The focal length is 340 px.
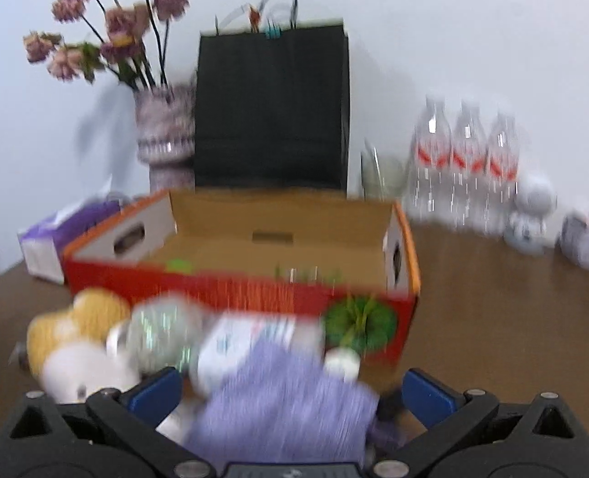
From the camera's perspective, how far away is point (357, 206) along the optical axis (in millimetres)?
434

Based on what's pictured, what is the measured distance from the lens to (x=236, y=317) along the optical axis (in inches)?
9.56

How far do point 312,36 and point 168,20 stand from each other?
236mm

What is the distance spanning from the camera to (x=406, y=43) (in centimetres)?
49.9

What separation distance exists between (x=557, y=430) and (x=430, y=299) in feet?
0.98

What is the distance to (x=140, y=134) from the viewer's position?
57.3 centimetres

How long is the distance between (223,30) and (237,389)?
607mm

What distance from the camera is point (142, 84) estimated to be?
1.754 ft

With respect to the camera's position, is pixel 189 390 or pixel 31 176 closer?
pixel 189 390

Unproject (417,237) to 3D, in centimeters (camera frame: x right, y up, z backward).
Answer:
(19.1, 0.6, -50.8)

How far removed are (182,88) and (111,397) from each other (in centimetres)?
59.0

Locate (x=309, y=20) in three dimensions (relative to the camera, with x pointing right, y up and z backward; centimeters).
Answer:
(2.7, 40.5, -52.9)

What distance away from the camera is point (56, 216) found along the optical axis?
15.19 inches

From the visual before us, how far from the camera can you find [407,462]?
52 millimetres

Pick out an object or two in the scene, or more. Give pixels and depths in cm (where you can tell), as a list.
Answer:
- white packet (241, 339)
- glass (383, 176)
- silvery bag (160, 330): 21.4 cm
- open cardboard box (246, 292): 24.4 cm
- purple cloth (288, 413): 16.6 cm
- green packet (179, 264)

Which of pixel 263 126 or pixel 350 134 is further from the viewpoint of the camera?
pixel 350 134

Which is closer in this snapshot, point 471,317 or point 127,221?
point 471,317

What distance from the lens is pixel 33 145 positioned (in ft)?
2.75
